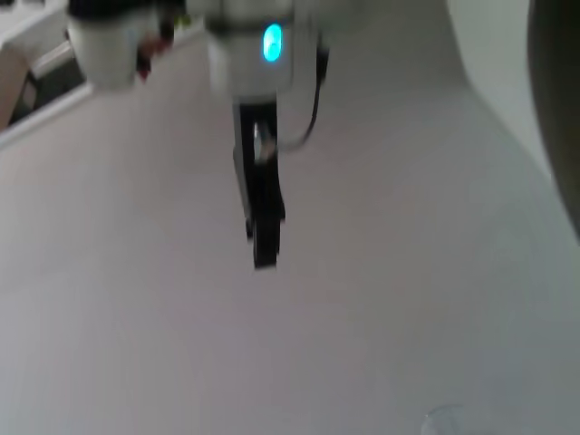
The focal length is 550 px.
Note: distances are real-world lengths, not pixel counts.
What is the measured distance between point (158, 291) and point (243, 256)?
9.3 centimetres

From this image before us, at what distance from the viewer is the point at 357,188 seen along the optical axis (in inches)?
20.62

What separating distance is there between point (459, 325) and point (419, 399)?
6.6cm

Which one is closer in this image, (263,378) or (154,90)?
(263,378)

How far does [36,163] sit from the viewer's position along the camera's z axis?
67.6cm

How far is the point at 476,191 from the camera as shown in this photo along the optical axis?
486 millimetres

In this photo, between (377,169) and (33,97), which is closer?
(377,169)

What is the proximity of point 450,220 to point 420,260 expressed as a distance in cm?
4.4

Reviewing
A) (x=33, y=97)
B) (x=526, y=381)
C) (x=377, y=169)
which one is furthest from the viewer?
(x=33, y=97)

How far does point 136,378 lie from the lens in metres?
0.516

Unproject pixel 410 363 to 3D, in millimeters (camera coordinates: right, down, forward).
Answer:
(101, 116, 445)

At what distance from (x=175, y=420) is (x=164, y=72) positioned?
40.1 centimetres

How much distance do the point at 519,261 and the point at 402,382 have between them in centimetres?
13.6

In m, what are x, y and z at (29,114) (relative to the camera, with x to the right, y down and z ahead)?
(-0.336, -0.139, 0.737)

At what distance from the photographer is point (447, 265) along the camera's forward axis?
468 millimetres

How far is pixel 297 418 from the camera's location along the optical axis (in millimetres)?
455

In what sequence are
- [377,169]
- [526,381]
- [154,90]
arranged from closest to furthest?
[526,381] < [377,169] < [154,90]

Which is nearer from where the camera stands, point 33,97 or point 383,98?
point 383,98

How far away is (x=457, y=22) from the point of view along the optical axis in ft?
1.596

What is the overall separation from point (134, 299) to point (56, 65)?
497mm

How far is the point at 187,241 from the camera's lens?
1.839ft

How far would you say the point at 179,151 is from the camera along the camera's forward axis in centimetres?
61.2

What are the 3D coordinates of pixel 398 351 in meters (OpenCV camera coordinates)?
(0.093, 0.107, 0.452)
